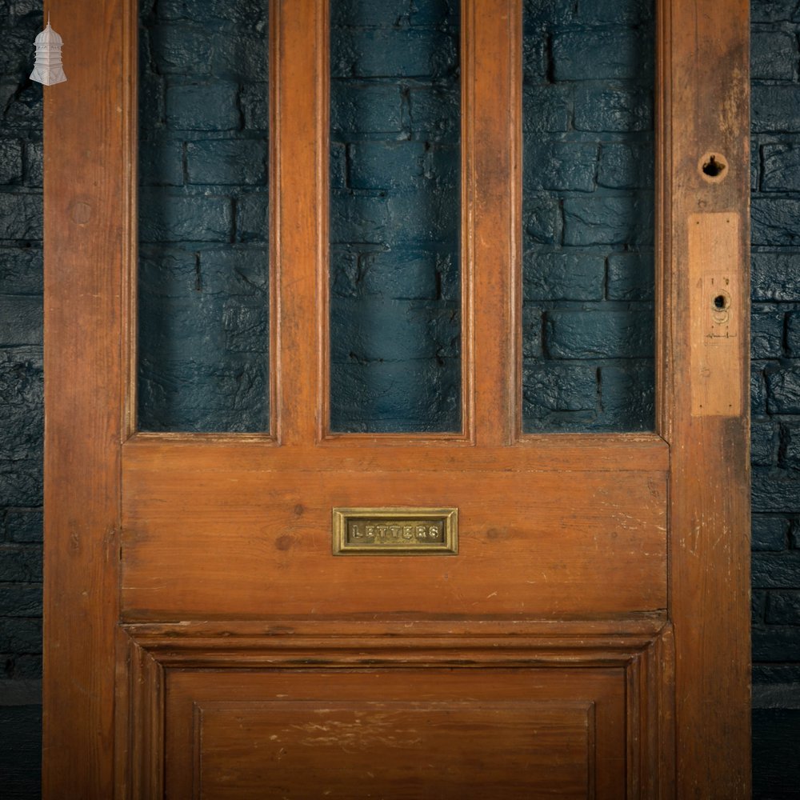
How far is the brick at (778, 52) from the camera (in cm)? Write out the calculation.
Opposite edges: (775, 31), (775, 80)
Actual size ≈ 8.8 cm
Apparent size = 80 − 31 = 49 px
Focal length ≈ 780 px
Distance from the camera = focal length × actual size / apparent size = 780 × 8.8 / 49 = 140.1 cm
